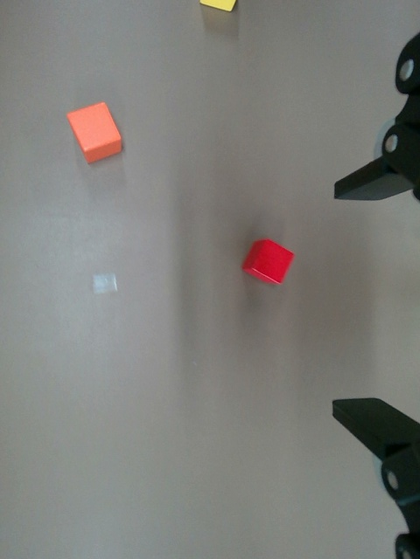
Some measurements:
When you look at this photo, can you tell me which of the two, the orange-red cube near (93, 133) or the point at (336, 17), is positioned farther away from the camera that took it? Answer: the point at (336, 17)
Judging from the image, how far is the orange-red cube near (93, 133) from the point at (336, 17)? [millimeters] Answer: 457 mm
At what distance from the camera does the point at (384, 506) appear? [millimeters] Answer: 598 mm
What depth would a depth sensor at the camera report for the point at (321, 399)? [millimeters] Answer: 557 mm
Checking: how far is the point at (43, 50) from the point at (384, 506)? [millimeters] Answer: 893 mm
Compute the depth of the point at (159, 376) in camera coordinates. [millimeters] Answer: 486 mm
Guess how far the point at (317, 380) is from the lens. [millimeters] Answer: 555 mm
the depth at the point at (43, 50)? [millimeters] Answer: 439 mm
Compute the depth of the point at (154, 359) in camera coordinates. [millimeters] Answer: 484 mm
